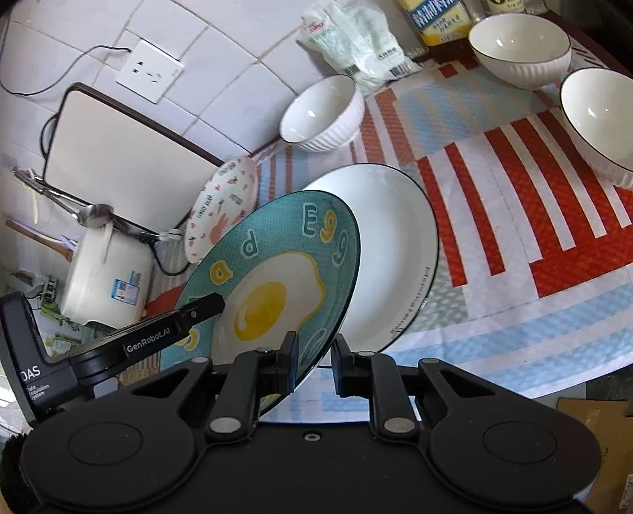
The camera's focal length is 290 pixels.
Which one is closer up, pixel column 325, row 91 or the white rice cooker at column 106, row 276?
=> Pixel column 325, row 91.
Hey, which is nearer the camera, the large white plate at column 400, row 253 or the pink rabbit plate at column 222, row 209?
=> The large white plate.
farther from camera: the white board at column 118, row 146 than pixel column 273, row 68? (Y/N)
=> Y.
How far into the scene is pixel column 67, row 195, counting from the camera?
=> 0.468 m.
How far does pixel column 345, row 95 lie from the point of view of this shot?
=> 0.322 m.
Determine the distance from the white rice cooker at column 106, row 276 to the pink rabbit plate at column 222, row 209.
=> 0.325 m.
Work out how far the large white plate at column 400, row 253 is from the white board at column 118, row 146.
=> 0.506 m.
Quick one: pixel column 339, row 187 or pixel column 479, row 182, which is farther out from the camera?
=> Pixel column 339, row 187.
